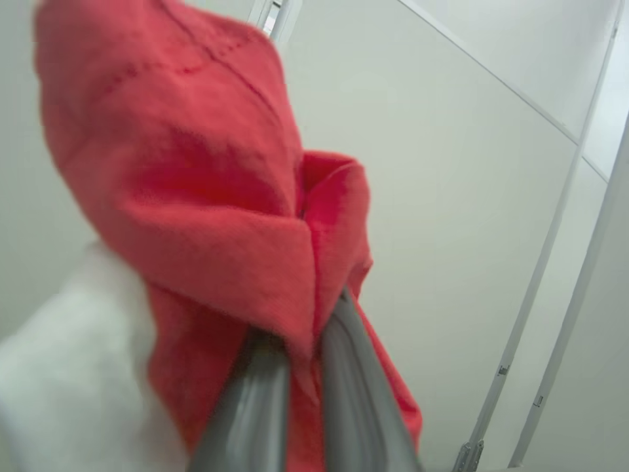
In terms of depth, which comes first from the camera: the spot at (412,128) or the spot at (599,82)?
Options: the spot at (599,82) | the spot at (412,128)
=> the spot at (412,128)
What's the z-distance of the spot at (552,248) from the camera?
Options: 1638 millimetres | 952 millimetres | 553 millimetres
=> 952 millimetres
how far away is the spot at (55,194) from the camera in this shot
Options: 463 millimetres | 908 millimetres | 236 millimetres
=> 463 millimetres
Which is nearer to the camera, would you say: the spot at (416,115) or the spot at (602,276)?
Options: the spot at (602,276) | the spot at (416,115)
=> the spot at (416,115)
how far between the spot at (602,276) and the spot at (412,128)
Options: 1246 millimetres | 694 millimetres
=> 694 millimetres
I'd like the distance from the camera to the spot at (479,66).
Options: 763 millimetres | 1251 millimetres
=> 763 millimetres
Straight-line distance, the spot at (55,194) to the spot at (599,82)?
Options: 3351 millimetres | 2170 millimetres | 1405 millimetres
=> 1405 millimetres
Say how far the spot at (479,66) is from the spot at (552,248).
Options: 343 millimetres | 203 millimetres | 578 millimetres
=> 578 millimetres
